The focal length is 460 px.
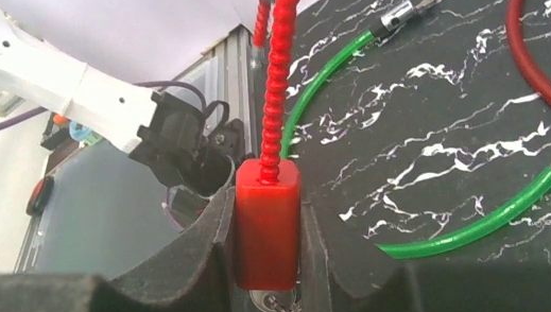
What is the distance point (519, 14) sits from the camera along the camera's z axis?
0.453 metres

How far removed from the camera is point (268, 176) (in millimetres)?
125

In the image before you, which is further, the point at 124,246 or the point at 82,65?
the point at 124,246

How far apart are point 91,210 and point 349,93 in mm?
523

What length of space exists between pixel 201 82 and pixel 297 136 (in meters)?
0.298

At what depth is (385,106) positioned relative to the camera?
507 mm

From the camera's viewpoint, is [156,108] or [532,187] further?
[156,108]

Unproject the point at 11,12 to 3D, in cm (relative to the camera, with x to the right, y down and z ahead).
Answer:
(-43.6, -23.7, 74.4)

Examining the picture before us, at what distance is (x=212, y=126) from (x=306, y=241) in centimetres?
59.2

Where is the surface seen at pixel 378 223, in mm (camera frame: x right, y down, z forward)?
(97, 63, 439)

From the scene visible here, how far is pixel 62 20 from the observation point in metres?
0.765

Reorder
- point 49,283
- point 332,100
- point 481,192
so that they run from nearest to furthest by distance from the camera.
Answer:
point 49,283 < point 481,192 < point 332,100

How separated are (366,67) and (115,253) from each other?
0.458m

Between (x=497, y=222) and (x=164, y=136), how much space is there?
340mm

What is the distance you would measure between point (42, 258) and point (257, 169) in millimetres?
840

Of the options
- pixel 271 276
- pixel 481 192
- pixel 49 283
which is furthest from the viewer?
pixel 481 192

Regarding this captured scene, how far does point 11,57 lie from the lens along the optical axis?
17.36 inches

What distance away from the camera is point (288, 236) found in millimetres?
130

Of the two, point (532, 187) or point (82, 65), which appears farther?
point (82, 65)

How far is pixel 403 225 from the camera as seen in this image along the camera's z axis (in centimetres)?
42.1

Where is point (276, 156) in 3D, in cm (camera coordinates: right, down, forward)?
(0.0, 0.0, 12.5)

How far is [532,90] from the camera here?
40.6 centimetres

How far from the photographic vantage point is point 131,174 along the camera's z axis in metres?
0.793
